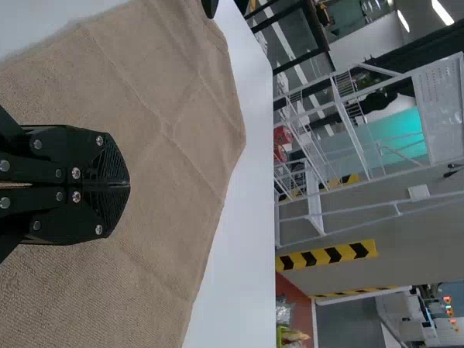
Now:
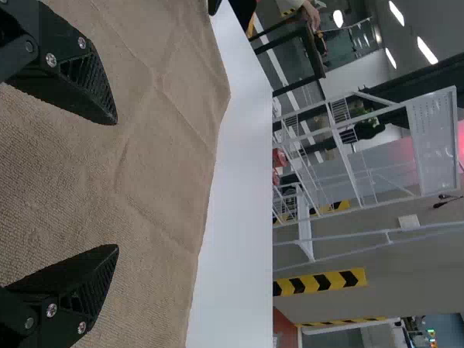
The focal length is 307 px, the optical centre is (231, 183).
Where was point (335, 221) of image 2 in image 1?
[344, 194]
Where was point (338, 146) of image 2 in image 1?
[344, 121]
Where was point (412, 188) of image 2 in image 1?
[421, 159]
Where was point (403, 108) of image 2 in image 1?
[409, 78]
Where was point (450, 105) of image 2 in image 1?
[457, 72]
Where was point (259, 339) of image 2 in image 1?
[261, 307]
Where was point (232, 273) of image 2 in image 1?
[233, 249]
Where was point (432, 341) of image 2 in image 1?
[448, 307]
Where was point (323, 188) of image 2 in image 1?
[331, 163]
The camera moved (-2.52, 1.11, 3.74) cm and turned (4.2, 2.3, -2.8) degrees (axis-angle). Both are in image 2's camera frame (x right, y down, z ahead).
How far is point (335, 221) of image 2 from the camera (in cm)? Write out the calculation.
Match in image 1: (344, 194)
Lens distortion: small
Without the rotation = (344, 194) rotated by (-4.2, -2.3, 2.8) degrees = (330, 221)
Disparity in x = 330 - 335 = -5 px, too small to triangulate
Depth by eye: about 248.3 cm
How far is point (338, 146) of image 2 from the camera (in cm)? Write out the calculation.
Match in image 1: (344, 121)
Lens distortion: small
Without the rotation = (344, 121) rotated by (-4.2, -2.3, 2.8) degrees = (331, 150)
Disparity in x = 331 - 338 = -7 px, too small to triangulate
Depth by eye: about 164.9 cm
